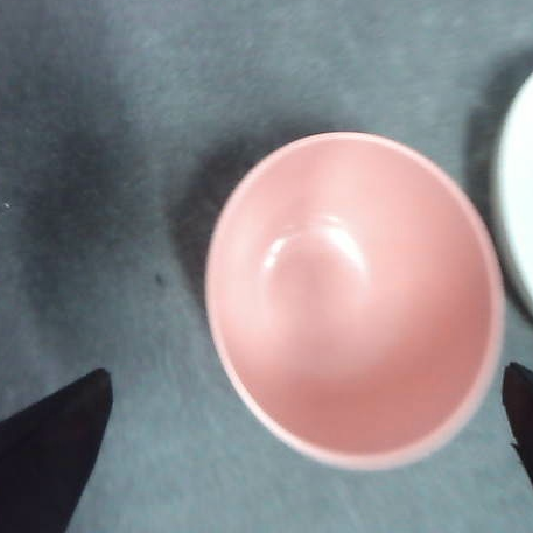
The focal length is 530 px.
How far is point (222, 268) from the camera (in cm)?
18.8
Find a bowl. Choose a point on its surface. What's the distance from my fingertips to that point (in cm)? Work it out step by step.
Where the fingertips would meet: pixel (313, 381), depth ≈ 12.3 cm
Bowl: pixel (353, 299), depth ≈ 24.7 cm
Forward = object depth - fingertip depth = 24.7 - 12.3 = 12.4 cm
Right of the fingertips ≈ 2.0 cm
Down from the fingertips ≈ -0.8 cm
Straight-line distance = √(forward² + right² + down²) = √(12.4² + 2.0² + (-0.8)²) = 12.6 cm
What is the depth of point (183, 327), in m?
0.223
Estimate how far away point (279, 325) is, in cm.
23.0
